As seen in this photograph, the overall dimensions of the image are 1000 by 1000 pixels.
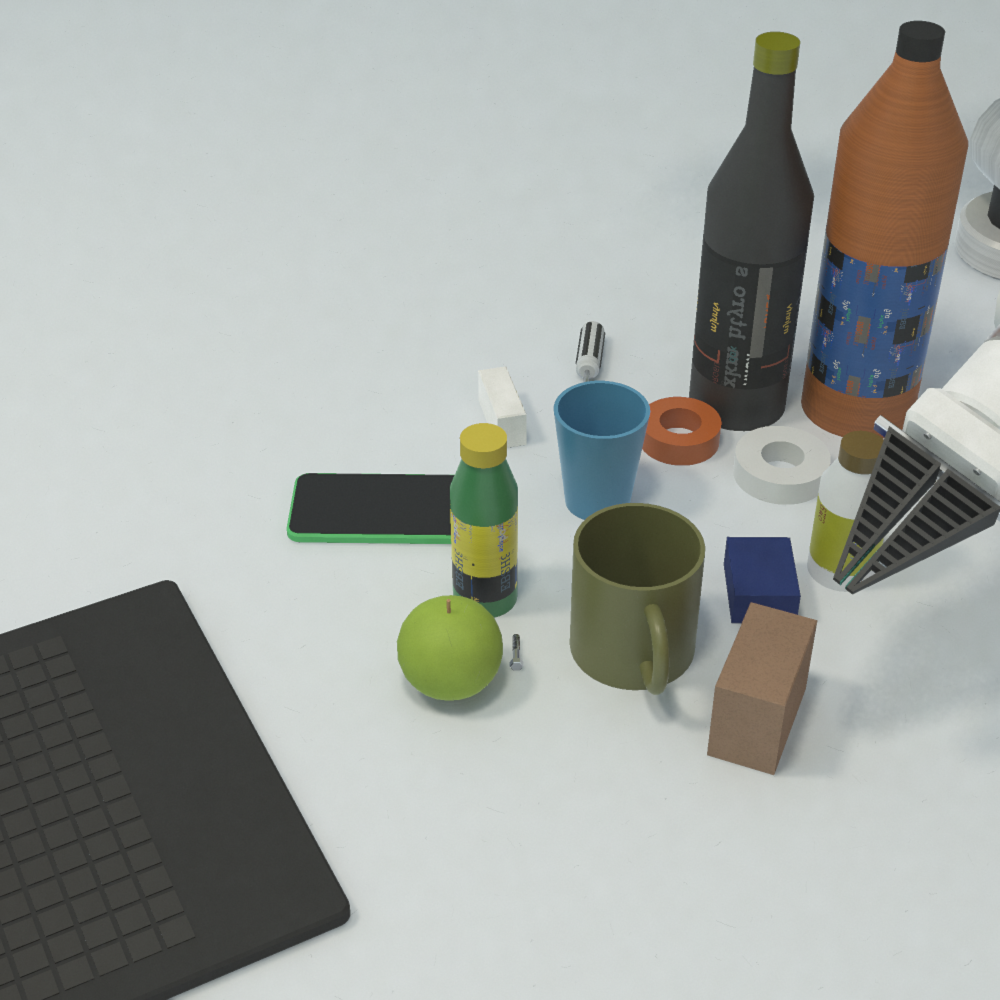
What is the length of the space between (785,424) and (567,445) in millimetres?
218

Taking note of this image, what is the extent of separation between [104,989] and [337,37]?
1.210 metres

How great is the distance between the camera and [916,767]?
1.010 metres

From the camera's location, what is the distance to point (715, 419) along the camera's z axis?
49.16 inches

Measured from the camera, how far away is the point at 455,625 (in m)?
1.019

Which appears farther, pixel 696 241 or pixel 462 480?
pixel 696 241

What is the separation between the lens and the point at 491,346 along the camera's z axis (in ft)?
4.450

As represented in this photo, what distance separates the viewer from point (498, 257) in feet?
4.796

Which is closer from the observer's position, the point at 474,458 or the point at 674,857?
the point at 674,857

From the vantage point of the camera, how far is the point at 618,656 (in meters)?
1.043

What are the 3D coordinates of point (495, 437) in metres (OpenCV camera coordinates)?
(-0.003, -0.039, 1.039)

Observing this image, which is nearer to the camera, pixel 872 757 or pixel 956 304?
pixel 872 757

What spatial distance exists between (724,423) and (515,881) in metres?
0.455

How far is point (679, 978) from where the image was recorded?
0.896 m

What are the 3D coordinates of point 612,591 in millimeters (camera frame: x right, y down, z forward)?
(69, 56, 1010)

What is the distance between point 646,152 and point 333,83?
1.154ft

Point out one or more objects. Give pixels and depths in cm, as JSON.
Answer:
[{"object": "bottle", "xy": [754, 253], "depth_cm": 116.7}]

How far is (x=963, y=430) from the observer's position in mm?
919
